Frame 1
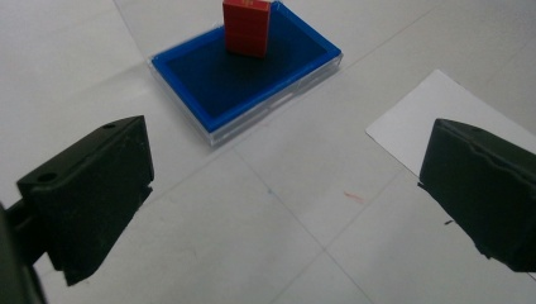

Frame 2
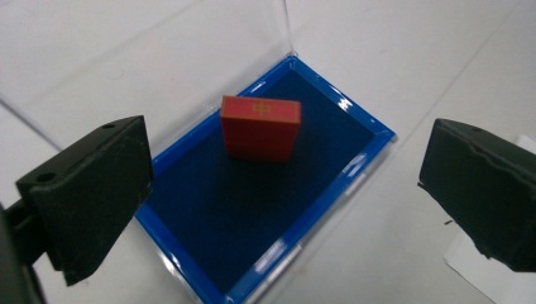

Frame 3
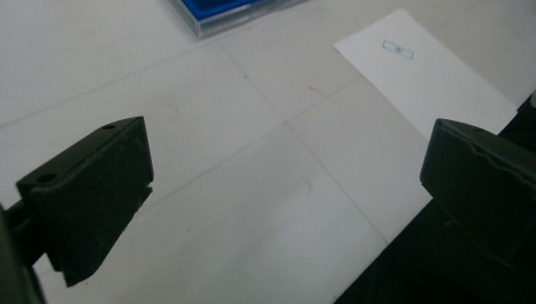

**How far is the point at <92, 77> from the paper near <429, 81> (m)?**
My estimate is 0.276 meters.

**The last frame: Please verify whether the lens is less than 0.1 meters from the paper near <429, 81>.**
No.

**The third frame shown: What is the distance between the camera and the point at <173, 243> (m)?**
0.156 meters, roughly.

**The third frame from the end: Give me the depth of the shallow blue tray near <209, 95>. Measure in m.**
Around 0.200 meters.

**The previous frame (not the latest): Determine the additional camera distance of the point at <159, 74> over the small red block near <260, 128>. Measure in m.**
Around 0.071 meters, I think.

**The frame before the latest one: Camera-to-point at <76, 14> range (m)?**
The point at <76, 14> sits about 0.207 meters away.

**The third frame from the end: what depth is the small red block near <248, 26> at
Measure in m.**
Around 0.197 meters.

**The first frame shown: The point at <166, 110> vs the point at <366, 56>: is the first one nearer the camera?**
Yes.

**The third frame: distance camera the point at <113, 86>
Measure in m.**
Its depth is about 0.191 meters.

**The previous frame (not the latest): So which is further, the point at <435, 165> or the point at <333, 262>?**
It would be the point at <333, 262>.

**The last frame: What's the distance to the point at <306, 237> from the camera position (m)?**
I'd estimate 0.170 meters.

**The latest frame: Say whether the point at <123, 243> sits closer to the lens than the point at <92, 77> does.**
Yes.

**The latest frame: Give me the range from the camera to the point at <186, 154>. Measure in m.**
Estimated at 0.179 meters.

